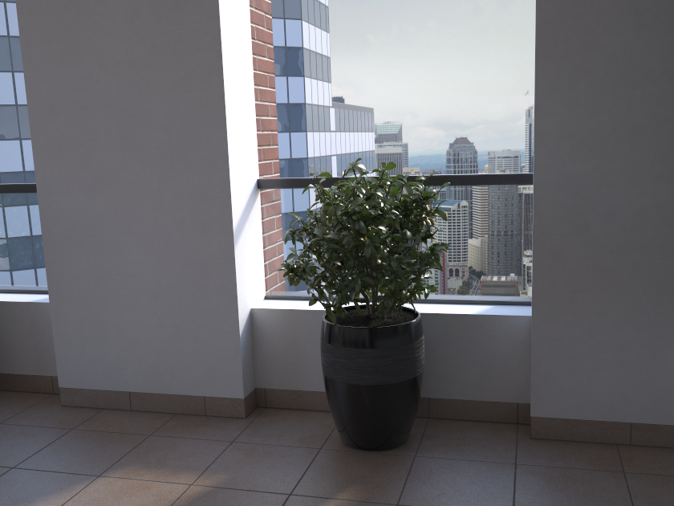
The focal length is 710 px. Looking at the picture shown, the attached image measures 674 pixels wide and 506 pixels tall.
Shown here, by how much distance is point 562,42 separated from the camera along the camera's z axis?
272cm

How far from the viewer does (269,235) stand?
3.53 meters

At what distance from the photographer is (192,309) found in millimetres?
3319

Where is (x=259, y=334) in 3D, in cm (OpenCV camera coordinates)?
(-37, 39, 342)

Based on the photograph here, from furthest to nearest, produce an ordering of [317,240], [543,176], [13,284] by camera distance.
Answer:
[13,284] > [543,176] > [317,240]

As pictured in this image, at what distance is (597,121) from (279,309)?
63.7 inches

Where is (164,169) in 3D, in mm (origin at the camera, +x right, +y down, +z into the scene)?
(-778, -375, 3242)

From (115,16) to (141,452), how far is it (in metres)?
1.90

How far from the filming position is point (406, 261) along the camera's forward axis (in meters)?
2.64

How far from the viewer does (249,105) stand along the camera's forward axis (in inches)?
133

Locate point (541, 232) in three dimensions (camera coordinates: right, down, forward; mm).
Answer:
(821, -82, 2852)

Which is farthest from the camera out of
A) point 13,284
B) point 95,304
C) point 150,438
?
point 13,284

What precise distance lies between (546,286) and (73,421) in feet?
7.45

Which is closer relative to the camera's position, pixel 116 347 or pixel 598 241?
pixel 598 241

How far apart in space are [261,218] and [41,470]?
1485 mm

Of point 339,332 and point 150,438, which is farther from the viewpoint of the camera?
point 150,438

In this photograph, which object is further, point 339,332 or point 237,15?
point 237,15

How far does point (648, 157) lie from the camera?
2703 millimetres

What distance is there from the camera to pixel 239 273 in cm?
327

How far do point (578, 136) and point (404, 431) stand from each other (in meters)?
1.37

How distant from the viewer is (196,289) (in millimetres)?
3298

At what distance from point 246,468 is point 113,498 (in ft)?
1.67

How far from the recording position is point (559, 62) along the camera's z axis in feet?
8.97
